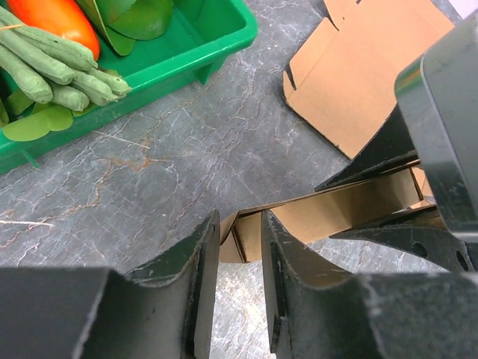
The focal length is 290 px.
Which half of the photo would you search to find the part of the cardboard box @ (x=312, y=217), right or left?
Right
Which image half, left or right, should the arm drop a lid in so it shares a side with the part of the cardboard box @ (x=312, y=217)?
Right
